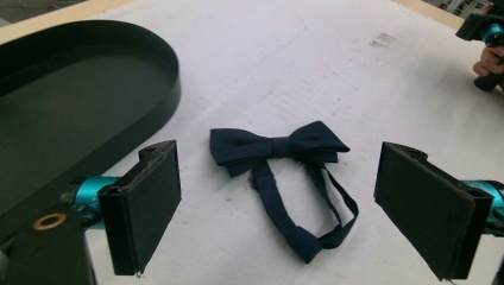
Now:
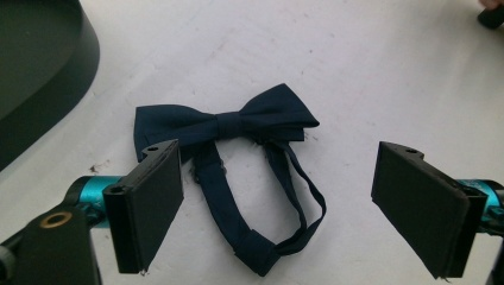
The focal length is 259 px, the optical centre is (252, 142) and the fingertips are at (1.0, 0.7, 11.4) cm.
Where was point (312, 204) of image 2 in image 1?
[345, 210]
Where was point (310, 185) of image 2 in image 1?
[344, 195]
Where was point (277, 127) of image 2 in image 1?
[317, 150]
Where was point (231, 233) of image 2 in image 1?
[283, 226]
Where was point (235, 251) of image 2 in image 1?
[287, 239]
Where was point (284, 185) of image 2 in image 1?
[323, 194]
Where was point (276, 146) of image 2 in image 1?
[316, 165]
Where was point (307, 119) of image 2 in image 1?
[340, 145]
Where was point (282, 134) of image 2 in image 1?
[321, 156]
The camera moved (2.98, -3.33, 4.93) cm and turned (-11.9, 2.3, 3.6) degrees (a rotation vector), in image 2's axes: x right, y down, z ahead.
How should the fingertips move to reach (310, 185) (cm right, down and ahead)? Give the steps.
Same point in image 1: (344, 195)
Lens distortion: small
Without the rotation = (344, 195) rotated by (11.9, -2.3, -3.6) degrees = (332, 135)
Shift in y = 135 − 185 = -50 px
Pixels from centre = 135 − 142 = -7 px
Depth = (focal length × move down − pixels from centre × move ahead) ÷ shift = (259 × (-3.33) − (-7) × 4.93) ÷ (-50) = (-862.47 − (-34.51)) ÷ (-50) = -827.96 ÷ (-50) = 16.6 cm
Right of the camera = (x − centre x) × depth ÷ focal length = (310 − 252) × 16.6 ÷ 259 = 3.7 cm
Down from the camera = (y − centre y) × depth ÷ focal length = (185 − 142) × 16.6 ÷ 259 = 2.8 cm
Offset = (right, down, depth) − fingertips = (3.7, 2.8, 16.6) − (1.0, 0.7, 11.4) = (2.7, 2.1, 5.2) cm
Would closing now pinch that exact spot? no
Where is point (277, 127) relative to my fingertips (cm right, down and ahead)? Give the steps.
Same point in image 1: (317, 150)
Lens distortion: small
Without the rotation = (317, 150) rotated by (11.9, -2.3, -3.6) degrees = (306, 92)
Shift in y = 92 − 127 = -35 px
Pixels from centre = 92 − 142 = -50 px
Depth = (focal length × move down − pixels from centre × move ahead) ÷ shift = (259 × (-3.33) − (-50) × 4.93) ÷ (-35) = (-862.47 − (-246.5)) ÷ (-35) = -615.97 ÷ (-35) = 17.6 cm
Right of the camera = (x − centre x) × depth ÷ focal length = (277 − 252) × 17.6 ÷ 259 = 1.7 cm
Down from the camera = (y − centre y) × depth ÷ focal length = (127 − 142) × 17.6 ÷ 259 = -1.0 cm
Offset = (right, down, depth) − fingertips = (1.7, -1.0, 17.6) − (1.0, 0.7, 11.4) = (0.7, -1.7, 6.2) cm
Would closing now pinch that exact spot? no
